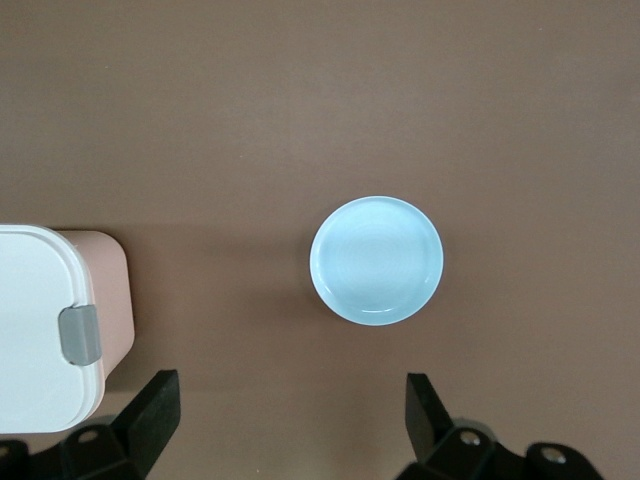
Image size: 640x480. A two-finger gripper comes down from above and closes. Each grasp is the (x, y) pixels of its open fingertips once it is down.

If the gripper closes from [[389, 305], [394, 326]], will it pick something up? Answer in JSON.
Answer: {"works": true}

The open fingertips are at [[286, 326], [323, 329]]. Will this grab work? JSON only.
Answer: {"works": false, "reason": "misses"}

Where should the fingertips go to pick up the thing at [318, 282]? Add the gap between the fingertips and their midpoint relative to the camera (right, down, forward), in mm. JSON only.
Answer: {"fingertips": [[400, 292], [416, 319]], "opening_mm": 47, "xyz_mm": [124, 94, 561]}

